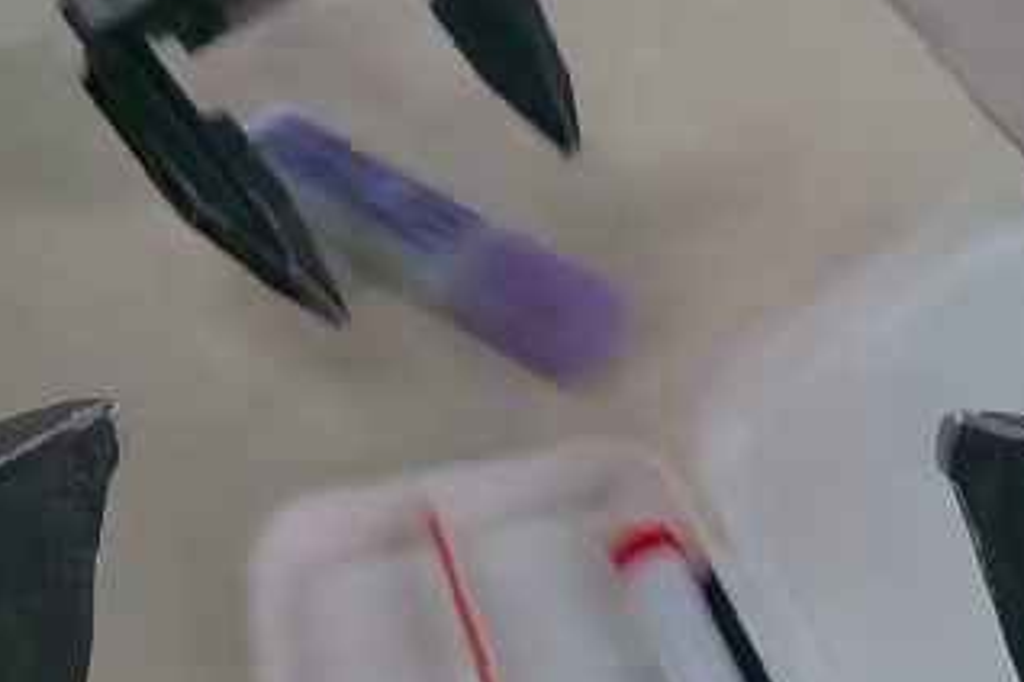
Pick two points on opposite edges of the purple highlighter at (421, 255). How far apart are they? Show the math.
Real span ≈ 2.5 cm
Endpoints: (402, 290), (452, 200)
Span in pixels = √((452 - 402)² + (290 - 200)²) = 103 px
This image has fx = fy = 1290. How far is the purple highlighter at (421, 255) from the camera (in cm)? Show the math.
Distance from the camera = focal length · real span / span in pixels = 1290 · 2.5 / 103 = 31.3 cm
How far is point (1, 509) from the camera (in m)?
0.08
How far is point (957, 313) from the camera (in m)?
0.23
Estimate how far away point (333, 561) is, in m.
0.25
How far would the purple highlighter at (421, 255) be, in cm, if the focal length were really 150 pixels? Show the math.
Distance from the camera = focal length · real span / span in pixels = 150 · 2.5 / 103 = 3.6 cm
